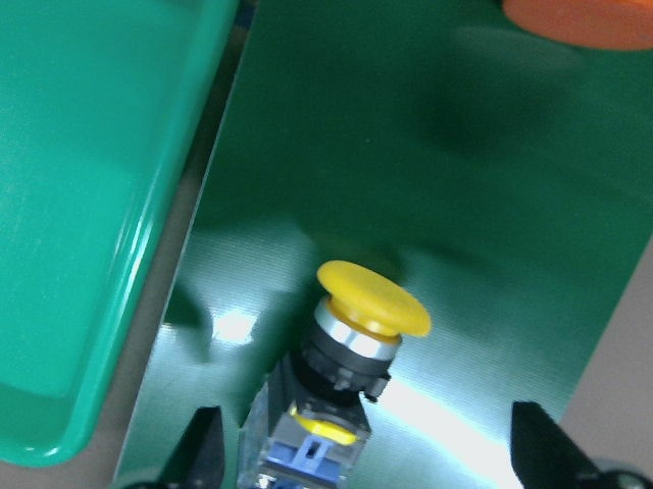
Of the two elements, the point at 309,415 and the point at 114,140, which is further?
the point at 114,140

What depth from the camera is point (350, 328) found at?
14.0cm

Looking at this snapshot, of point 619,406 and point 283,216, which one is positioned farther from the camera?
point 619,406

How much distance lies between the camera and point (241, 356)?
0.546ft

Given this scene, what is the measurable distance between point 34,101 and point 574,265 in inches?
8.85

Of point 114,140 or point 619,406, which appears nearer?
point 114,140

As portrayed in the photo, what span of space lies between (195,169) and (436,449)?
0.154 meters

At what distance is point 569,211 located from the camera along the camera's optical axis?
0.160m

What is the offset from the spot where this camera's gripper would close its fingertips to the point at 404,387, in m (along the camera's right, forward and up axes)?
(0.016, 0.012, 0.006)

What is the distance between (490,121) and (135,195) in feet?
0.498

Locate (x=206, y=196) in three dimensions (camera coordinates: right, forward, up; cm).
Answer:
(-3.9, 15.3, 1.6)

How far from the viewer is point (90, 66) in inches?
7.84

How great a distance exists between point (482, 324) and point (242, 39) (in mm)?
147

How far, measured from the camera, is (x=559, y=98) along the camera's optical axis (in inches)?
5.97

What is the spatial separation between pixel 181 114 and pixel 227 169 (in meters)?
0.047

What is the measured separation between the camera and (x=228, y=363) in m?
0.167

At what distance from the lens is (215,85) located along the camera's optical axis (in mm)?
198

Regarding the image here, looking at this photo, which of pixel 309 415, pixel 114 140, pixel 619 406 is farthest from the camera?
pixel 619 406

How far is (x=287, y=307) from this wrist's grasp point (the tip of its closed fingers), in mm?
45

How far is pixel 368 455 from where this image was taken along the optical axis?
7.01 inches

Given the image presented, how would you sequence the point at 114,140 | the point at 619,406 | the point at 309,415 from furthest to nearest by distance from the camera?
the point at 619,406 > the point at 114,140 > the point at 309,415

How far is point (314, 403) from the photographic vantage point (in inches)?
5.43

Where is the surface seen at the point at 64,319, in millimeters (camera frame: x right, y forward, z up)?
(-126, 226, -36)

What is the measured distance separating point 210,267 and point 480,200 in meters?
0.093

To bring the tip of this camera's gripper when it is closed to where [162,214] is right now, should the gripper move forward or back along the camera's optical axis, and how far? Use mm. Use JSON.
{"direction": "forward", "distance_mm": 34}

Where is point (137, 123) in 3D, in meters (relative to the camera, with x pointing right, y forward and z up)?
(-0.083, 0.206, 0.052)

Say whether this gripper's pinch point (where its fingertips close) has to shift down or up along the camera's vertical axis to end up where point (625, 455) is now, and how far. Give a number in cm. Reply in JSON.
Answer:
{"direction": "down", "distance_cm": 6.4}
